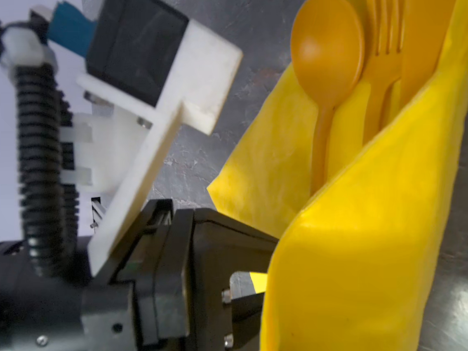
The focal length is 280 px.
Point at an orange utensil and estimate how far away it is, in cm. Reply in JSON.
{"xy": [384, 62], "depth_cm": 11.9}
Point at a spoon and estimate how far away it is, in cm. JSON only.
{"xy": [326, 42], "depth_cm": 12.9}
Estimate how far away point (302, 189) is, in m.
0.169
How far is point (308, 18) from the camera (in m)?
0.130
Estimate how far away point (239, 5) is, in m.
0.186
